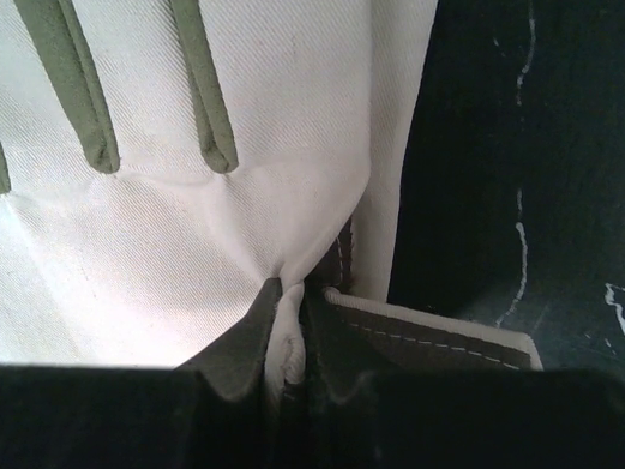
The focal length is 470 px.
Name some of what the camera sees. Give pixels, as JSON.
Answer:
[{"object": "grey stitched panel", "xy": [433, 343]}]

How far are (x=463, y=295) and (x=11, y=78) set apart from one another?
143mm

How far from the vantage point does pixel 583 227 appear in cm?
12.8

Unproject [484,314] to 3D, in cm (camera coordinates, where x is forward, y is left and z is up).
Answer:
(14.6, -5.3, -2.5)

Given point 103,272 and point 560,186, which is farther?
point 103,272

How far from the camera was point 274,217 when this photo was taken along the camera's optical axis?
134 mm

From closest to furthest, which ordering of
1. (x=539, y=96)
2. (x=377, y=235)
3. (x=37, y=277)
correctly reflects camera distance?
(x=539, y=96)
(x=377, y=235)
(x=37, y=277)

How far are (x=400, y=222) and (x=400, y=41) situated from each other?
0.051 meters

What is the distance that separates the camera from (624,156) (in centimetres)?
11.8

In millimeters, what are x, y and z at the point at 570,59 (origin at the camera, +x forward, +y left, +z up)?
(111, -61, 42)

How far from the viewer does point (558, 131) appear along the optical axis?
4.67 inches

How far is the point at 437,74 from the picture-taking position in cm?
11.9

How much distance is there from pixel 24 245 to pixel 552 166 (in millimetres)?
163

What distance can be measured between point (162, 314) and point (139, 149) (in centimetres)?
5.9

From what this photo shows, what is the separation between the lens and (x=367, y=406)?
0.036m

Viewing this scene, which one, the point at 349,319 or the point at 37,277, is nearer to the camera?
the point at 349,319

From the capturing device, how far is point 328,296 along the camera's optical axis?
0.413 feet

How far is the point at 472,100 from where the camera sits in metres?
0.120
